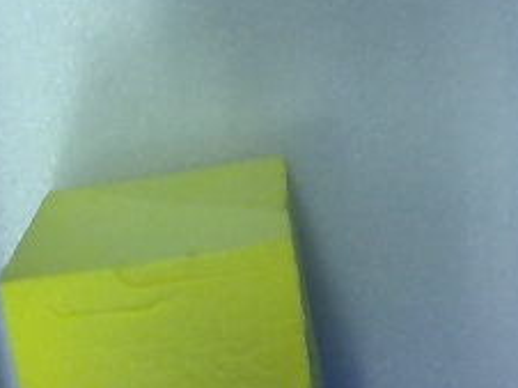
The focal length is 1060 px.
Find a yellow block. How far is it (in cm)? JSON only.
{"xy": [152, 295], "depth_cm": 21.5}
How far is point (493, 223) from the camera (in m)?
0.274
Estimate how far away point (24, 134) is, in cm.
27.2
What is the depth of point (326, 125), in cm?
27.1
